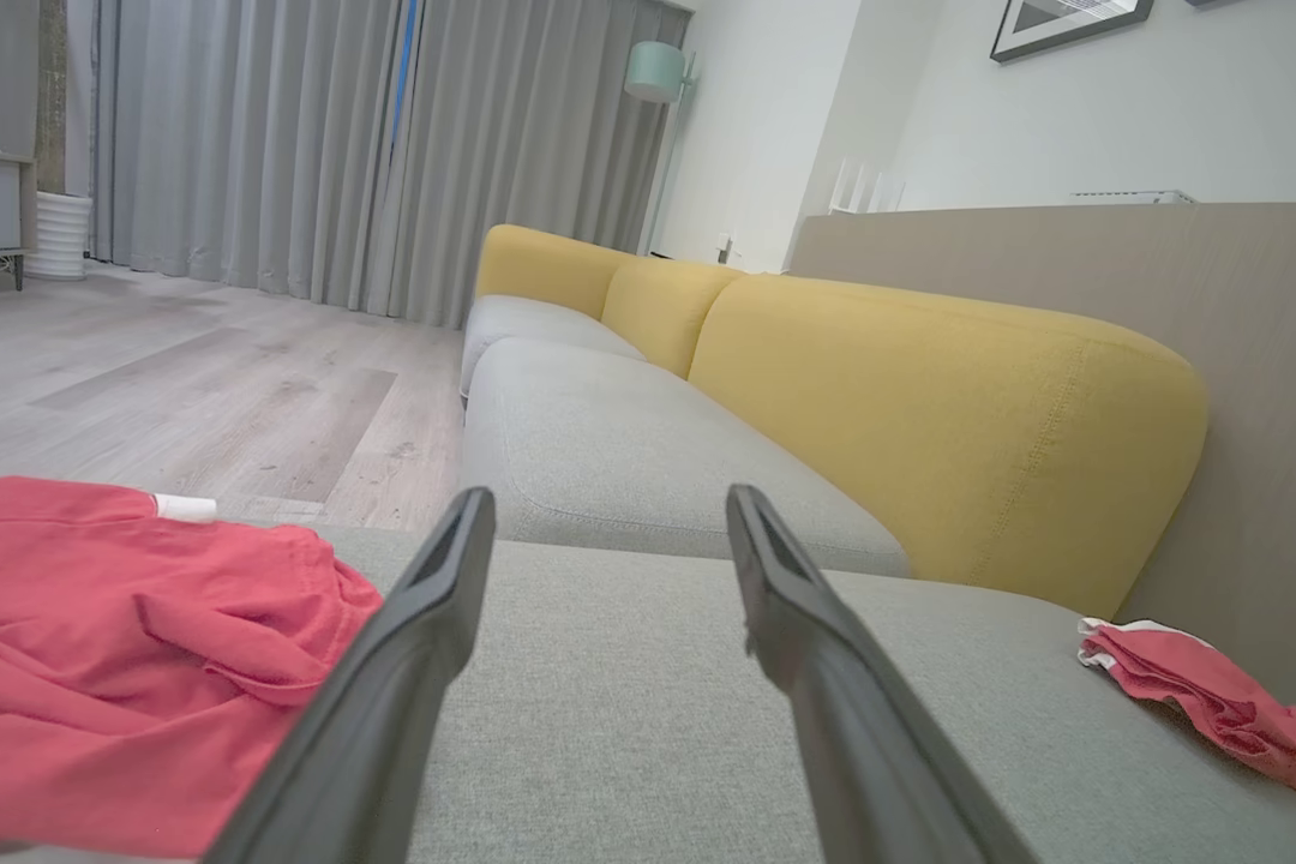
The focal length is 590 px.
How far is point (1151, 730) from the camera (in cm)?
39.4
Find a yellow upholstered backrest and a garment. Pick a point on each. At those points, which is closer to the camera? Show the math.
Yellow upholstered backrest: pixel (1003, 421), depth ~ 73.6 cm
Garment: pixel (102, 649), depth ~ 19.1 cm
Comparison: 19.1 < 73.6
Answer: garment
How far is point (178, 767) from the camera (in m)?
0.178
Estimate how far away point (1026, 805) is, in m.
0.290
